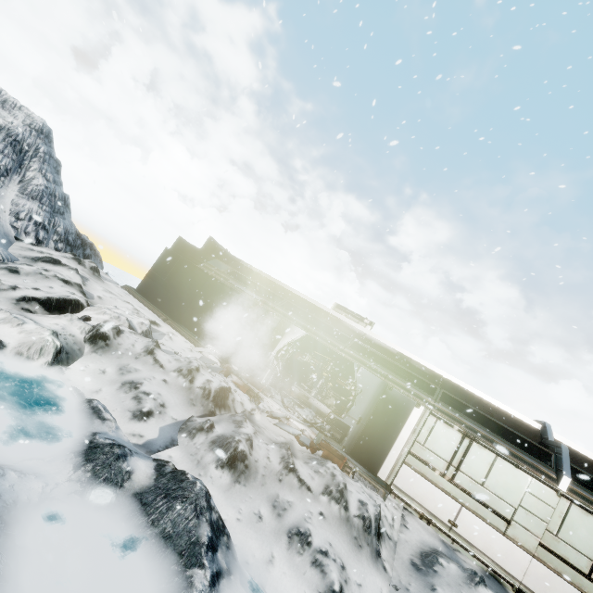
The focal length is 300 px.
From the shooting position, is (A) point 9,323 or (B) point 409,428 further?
(B) point 409,428

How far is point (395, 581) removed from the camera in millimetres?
6051

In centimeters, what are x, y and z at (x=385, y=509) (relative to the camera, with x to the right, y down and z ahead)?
(241, 574, 801)

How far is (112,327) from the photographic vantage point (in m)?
8.28

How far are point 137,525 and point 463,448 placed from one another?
8.87 m

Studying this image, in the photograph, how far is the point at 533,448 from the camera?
34.5 feet

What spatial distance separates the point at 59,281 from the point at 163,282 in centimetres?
564

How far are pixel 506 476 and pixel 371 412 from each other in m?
4.02

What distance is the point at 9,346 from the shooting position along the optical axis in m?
6.19

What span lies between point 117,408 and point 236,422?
108 inches

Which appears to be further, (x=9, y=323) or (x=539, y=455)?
(x=539, y=455)

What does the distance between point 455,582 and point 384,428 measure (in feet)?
13.2

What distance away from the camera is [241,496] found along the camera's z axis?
19.3 ft

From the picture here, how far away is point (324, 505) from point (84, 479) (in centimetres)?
468

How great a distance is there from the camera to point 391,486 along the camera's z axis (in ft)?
30.4

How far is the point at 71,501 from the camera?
4141mm

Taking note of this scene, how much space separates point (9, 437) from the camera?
15.0 ft

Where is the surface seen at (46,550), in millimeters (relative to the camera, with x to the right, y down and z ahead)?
(-2971, 3026, 3527)

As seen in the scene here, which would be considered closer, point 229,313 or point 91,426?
point 91,426

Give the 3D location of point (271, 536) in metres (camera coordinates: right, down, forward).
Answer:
(-0.45, 4.38, 5.41)

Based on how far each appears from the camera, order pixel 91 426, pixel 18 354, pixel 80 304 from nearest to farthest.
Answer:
pixel 91 426
pixel 18 354
pixel 80 304

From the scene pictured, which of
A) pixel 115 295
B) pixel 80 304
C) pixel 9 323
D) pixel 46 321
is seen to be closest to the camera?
pixel 9 323

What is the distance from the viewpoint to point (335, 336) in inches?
674
